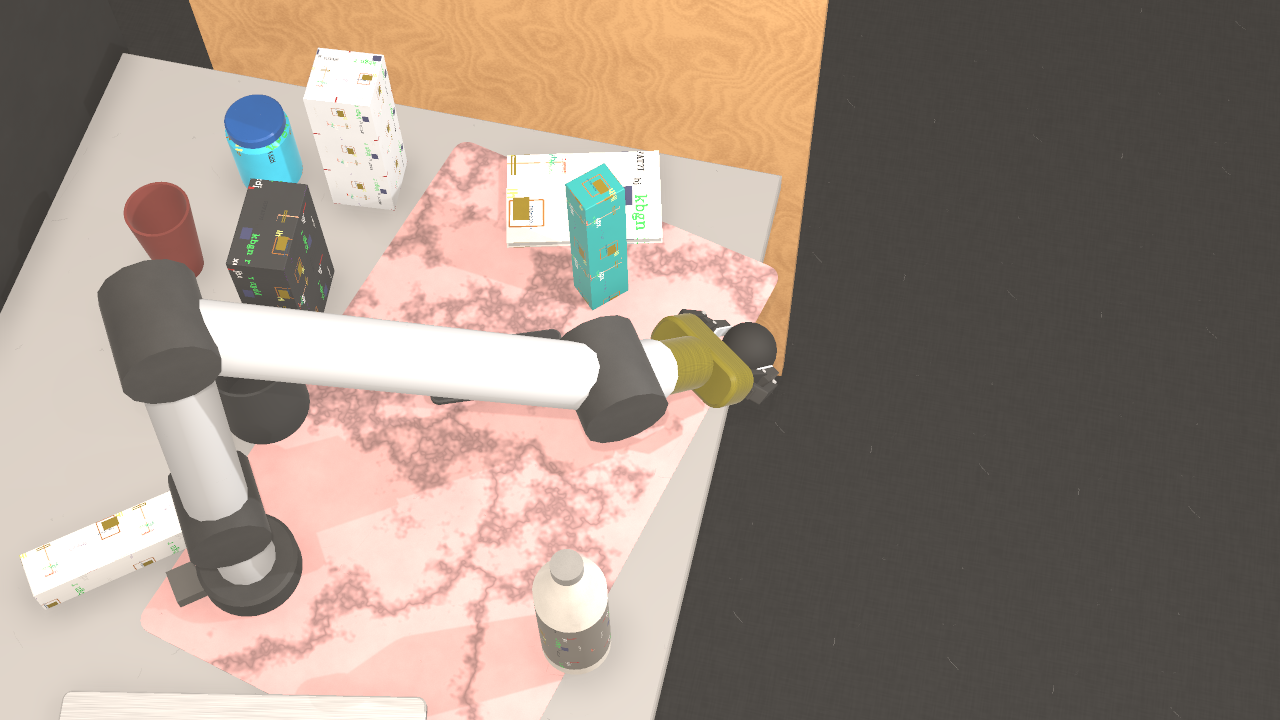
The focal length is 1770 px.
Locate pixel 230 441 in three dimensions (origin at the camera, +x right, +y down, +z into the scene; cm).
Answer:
(-35.2, 7.0, 152.3)

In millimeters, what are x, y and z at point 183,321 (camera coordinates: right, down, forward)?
(-344, -29, 1335)

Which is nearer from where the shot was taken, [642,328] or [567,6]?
[642,328]

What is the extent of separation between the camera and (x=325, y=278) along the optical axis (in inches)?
75.06

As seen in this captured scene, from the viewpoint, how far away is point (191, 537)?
63.02 inches

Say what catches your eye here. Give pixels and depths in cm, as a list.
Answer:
- bottle (572,612): 158.9 cm
- cup (164,224): 191.8 cm

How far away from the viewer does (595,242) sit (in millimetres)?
1801

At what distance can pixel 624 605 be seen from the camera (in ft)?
5.748

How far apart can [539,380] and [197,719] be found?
20.15 inches

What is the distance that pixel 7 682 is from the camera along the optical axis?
172.2 centimetres

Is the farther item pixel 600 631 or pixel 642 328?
pixel 642 328

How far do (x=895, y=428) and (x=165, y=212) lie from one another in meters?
1.271

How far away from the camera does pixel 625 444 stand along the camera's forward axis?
183.6 cm

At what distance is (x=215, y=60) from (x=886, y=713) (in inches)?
51.47

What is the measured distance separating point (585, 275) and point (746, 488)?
0.918 m

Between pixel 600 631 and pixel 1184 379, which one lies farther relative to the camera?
pixel 1184 379

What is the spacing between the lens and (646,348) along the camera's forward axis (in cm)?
156.5

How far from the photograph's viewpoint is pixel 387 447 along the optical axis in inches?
72.34
